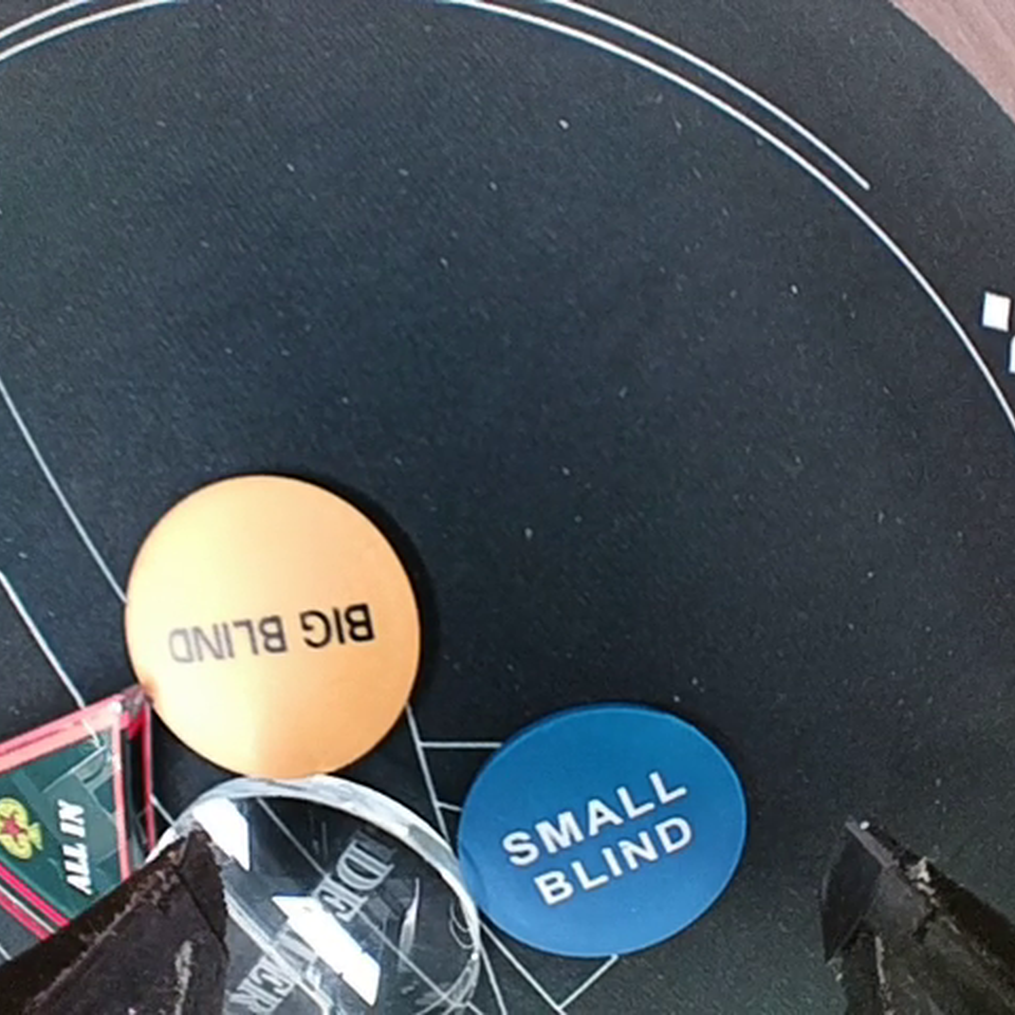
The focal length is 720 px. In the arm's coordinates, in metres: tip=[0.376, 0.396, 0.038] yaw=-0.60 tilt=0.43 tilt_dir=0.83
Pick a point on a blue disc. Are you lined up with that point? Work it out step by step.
Blue disc: pixel (605, 819)
Spot straight below the gripper: (525, 841)
Error right in the picture ≈ 0.013 m
Error up in the picture ≈ 0.003 m
Picture right, in the arm's axes = (cos(yaw), sin(yaw)) = (cos(-0.60), sin(-0.60)) = (0.825, -0.565)
Picture up, in the arm's axes = (-sin(yaw), cos(yaw)) = (0.565, 0.825)
Move = error right · picture right + error up · picture up = 0.013 · (0.825, -0.565) + 0.003 · (0.565, 0.825) = (0.012, -0.005) m
New position = tip + move = (0.376, 0.396) + (0.012, -0.005) = (0.388, 0.391) m
Distance to move = √(0.012² + (-0.005)²) = 0.013 m
Lined up (within 0.02 m)? 0.013 < 0.02, so yes
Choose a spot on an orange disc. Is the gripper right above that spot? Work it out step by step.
Orange disc: pixel (271, 622)
Spot straight below the gripper: (525, 841)
Error right in the picture ≈ -0.038 m
Error up in the picture ≈ 0.037 m
Picture right, in the arm's axes = (cos(yaw), sin(yaw)) = (cos(-0.60), sin(-0.60)) = (0.825, -0.565)
Picture up, in the arm's axes = (-sin(yaw), cos(yaw)) = (0.565, 0.825)
Move = error right · picture right + error up · picture up = -0.038 · (0.825, -0.565) + 0.037 · (0.565, 0.825) = (-0.010, 0.052) m
New position = tip + move = (0.376, 0.396) + (-0.010, 0.052) = (0.366, 0.448) m
Distance to move = √((-0.010)² + 0.052²) = 0.053 m
Lined up (within 0.02 m)? 0.053 ≥ 0.02, so no
